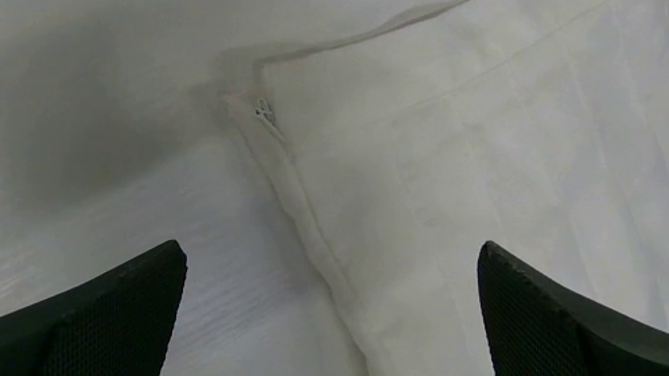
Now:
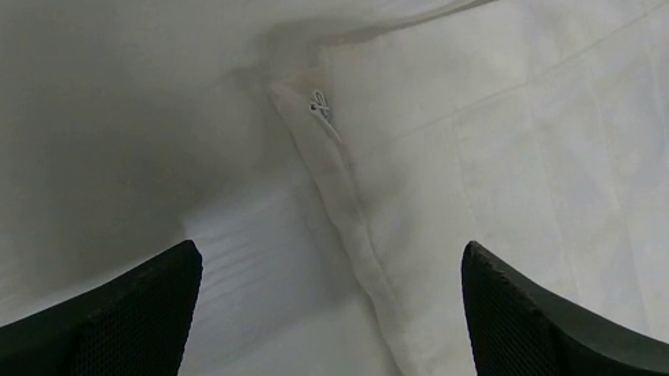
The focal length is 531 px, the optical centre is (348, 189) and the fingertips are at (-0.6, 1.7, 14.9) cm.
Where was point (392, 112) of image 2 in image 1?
[329, 116]
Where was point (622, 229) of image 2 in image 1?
[563, 220]
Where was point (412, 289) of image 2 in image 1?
[360, 269]
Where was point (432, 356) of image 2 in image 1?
[381, 330]
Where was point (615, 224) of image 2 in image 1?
[556, 215]
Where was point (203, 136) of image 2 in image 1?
[170, 140]
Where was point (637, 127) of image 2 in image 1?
[566, 127]
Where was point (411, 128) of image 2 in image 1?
[348, 130]
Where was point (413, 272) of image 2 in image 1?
[358, 253]
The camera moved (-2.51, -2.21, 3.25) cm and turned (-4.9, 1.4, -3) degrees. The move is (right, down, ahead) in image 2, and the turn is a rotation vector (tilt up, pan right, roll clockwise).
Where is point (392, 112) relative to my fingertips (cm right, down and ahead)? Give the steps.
Match in image 1: (329, 116)
Lens distortion: small
With the camera's turn undone = (329, 116) rotated by (4.9, -1.4, 3) degrees = (321, 68)
Shift in x = 321 - 392 = -71 px
Pixels from centre = 321 - 348 = -27 px
Depth = (focal length * move right - pixels from centre * move ahead) / shift = (531 * (-2.51) - (-27) * 3.25) / (-71) = (-1332.81 - (-87.75)) / (-71) = -1245.06 / (-71) = 17.5 cm
Right of the camera = (x - centre x) * depth / focal length = (392 - 348) * 17.5 / 531 = 1.5 cm
Down from the camera = (y - centre y) * depth / focal length = (112 - 189) * 17.5 / 531 = -2.5 cm
Offset = (right, down, depth) - fingertips = (1.5, -2.5, 17.5) - (-0.6, 1.7, 14.9) = (2.1, -4.2, 2.6) cm
Between the fingers? no
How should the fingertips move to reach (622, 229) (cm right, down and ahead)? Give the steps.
Match in image 1: (563, 220)
Lens distortion: small
With the camera's turn undone = (563, 220) rotated by (4.9, -1.4, 3) degrees = (547, 185)
Shift in x = 547 - 622 = -75 px
Pixels from centre = 547 - 348 = 199 px
Depth = (focal length * move right - pixels from centre * move ahead) / shift = (531 * (-2.51) - 199 * 3.25) / (-75) = (-1332.81 - 646.75) / (-75) = -1979.56 / (-75) = 26.4 cm
Right of the camera: about 13.8 cm
Down from the camera: about 2.0 cm
Offset = (right, down, depth) - fingertips = (13.8, 2.0, 26.4) - (-0.6, 1.7, 14.9) = (14.4, 0.3, 11.5) cm
Between the fingers? no
